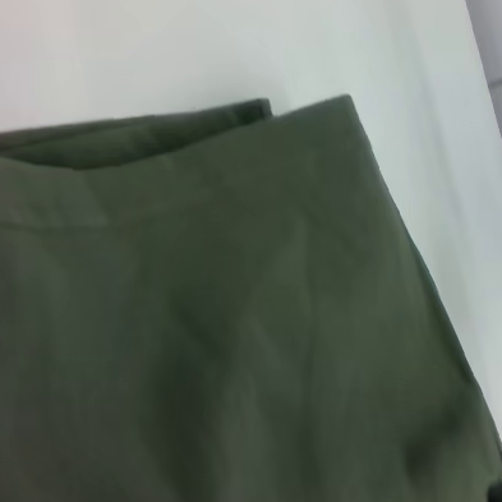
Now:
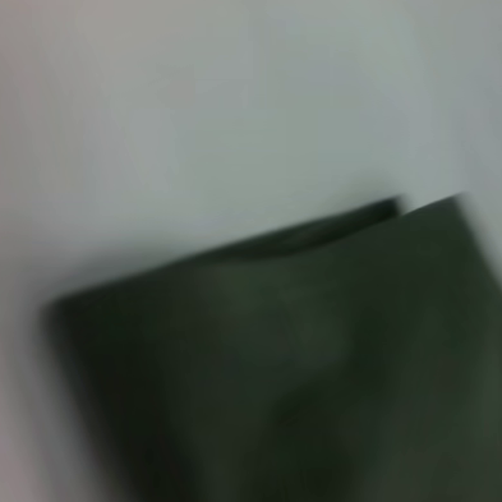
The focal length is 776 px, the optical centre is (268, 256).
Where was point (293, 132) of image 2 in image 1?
[71, 20]
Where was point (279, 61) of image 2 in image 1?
out of view
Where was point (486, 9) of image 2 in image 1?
out of view
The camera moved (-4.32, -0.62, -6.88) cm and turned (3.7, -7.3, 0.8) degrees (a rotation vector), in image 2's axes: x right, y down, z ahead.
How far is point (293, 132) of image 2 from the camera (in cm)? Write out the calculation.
Same point in image 1: (71, 20)
Lens distortion: small
Corrected for the turn = (71, 20) rotated by (-3.7, 7.3, -0.8) degrees = (173, 81)
Shift in x = 173 − 293 = -120 px
Pixels from centre = 173 − 268 = -95 px
Depth = (focal length × move right − pixels from centre × move ahead) / shift = (776 × (-4.32) − (-95) × (-6.88)) / (-120) = (-3352.32 − 653.6) / (-120) = -4005.92 / (-120) = 33.4 cm
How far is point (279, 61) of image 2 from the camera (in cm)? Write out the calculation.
Same point in image 1: out of view, so can't triangulate
Depth by eye ≈ 34.8 cm
